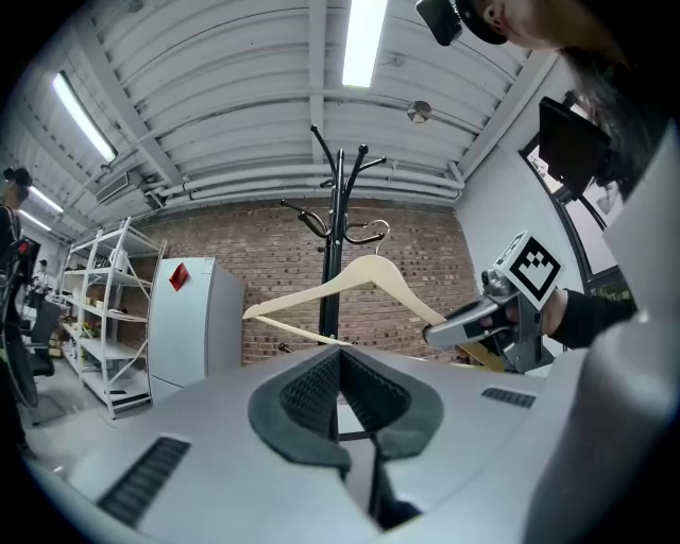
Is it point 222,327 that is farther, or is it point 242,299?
point 242,299

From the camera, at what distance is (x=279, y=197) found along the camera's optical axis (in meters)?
1.81

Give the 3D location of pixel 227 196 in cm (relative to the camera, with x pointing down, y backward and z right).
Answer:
(-88.2, -156.5, -131.5)

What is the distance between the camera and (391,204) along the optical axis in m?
2.01

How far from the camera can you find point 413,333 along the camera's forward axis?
1.45 metres

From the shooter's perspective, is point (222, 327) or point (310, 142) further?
point (310, 142)

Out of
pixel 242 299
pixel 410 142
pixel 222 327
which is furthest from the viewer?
pixel 410 142

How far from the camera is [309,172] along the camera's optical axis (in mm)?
1457

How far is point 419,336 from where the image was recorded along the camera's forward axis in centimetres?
144.0

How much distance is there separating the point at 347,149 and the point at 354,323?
1.95 meters

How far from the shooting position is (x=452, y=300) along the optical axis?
1.64 metres

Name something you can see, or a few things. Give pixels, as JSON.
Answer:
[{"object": "hanger", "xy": [366, 278]}]

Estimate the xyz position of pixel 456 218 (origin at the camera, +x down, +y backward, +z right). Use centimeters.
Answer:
(-80.7, -208.4, 179.4)

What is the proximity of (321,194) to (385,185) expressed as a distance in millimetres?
776

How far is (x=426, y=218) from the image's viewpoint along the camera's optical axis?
2.00m

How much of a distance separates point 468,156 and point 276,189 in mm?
2529

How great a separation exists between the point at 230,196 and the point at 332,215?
1.84 metres

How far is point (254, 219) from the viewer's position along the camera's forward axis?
1.70m
